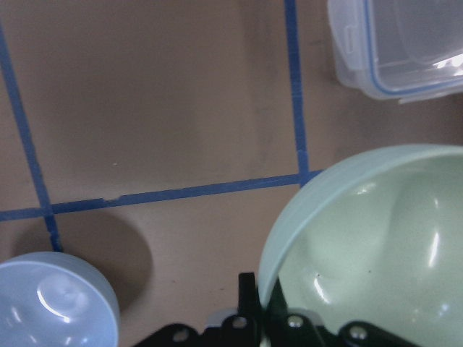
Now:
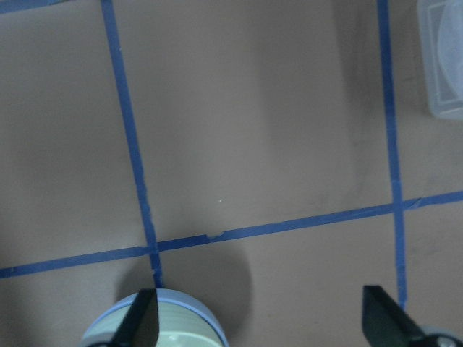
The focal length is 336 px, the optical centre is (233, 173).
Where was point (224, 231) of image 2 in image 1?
[122, 196]
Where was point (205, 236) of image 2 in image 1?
[101, 199]
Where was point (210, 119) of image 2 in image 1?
[101, 76]
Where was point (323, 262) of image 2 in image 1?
[225, 230]
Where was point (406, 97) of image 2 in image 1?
[315, 61]
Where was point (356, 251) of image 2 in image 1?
[259, 220]
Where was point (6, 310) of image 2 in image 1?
out of view
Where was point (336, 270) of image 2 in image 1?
[238, 239]
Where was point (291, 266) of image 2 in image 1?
[192, 233]
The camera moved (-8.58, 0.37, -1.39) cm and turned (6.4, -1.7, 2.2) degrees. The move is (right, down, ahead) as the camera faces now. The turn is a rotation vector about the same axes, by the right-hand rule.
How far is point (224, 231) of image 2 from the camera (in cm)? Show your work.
Same point in image 1: (122, 196)
Lens distortion: small
With the camera's turn undone = (122, 196) rotated by (-6.4, 1.7, -2.2) degrees = (133, 238)
Parallax in x = 133 - 224 = -91 px
Pixels from centre = 133 - 233 = -100 px
Depth = (focal length * move right - pixels from centre * move ahead) / parallax = (336 * (-8.58) - (-100) * (-1.39)) / (-91) = (-2882.88 - 139) / (-91) = -3021.88 / (-91) = 33.2 cm
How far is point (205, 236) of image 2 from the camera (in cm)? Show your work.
Same point in image 1: (101, 199)
Lens distortion: small
With the camera's turn undone = (101, 199) rotated by (-6.4, 1.7, -2.2) degrees = (112, 242)
Parallax in x = 112 - 205 = -93 px
Pixels from centre = 112 - 233 = -121 px
Depth = (focal length * move right - pixels from centre * move ahead) / parallax = (336 * (-8.58) - (-121) * (-1.39)) / (-93) = (-2882.88 - 168.19) / (-93) = -3051.07 / (-93) = 32.8 cm
